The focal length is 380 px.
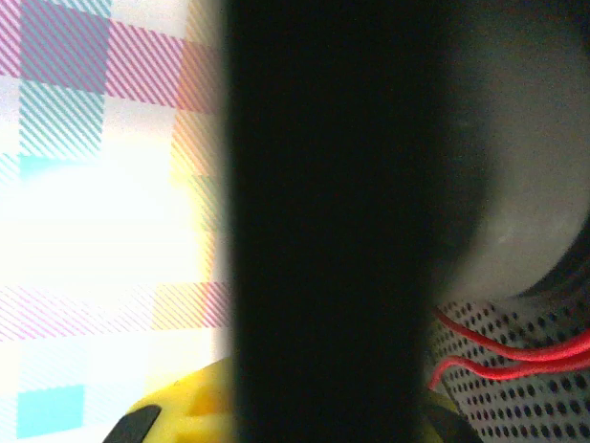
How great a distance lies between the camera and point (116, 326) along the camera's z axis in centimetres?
57.1

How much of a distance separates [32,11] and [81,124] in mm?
127

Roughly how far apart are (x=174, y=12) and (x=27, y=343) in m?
0.50

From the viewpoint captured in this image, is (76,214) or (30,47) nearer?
(30,47)

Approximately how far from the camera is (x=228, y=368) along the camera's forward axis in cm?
7.8

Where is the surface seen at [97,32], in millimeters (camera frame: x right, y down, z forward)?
(-235, -225, 438)

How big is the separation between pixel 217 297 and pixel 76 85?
1.217 ft

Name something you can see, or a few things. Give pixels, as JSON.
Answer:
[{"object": "red cable", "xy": [544, 354]}]

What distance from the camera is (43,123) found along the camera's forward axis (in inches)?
17.52

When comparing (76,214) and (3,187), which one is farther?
(76,214)

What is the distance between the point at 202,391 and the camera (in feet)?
0.23

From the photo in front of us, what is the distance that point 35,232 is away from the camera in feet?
1.57

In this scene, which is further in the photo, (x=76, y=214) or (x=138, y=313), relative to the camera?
(x=138, y=313)

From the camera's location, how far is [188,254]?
1.915 ft

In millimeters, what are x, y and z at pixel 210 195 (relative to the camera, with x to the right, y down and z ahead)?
(-127, -39, 567)

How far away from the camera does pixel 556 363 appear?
0.24 metres

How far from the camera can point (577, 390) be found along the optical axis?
0.23m

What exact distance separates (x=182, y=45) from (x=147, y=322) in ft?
1.36
